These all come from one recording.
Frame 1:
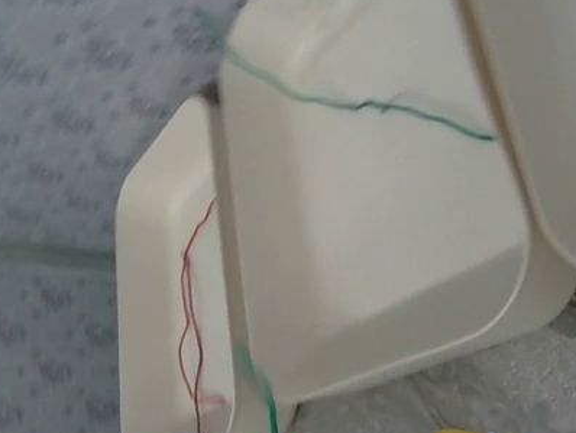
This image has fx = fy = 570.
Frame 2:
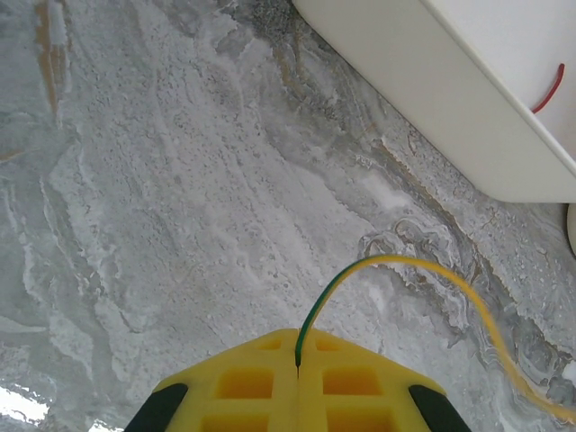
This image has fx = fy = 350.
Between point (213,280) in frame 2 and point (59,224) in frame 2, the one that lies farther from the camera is point (213,280) in frame 2.
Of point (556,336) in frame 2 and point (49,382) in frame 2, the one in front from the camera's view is point (49,382) in frame 2.
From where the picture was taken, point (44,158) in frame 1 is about 71.4 cm away.
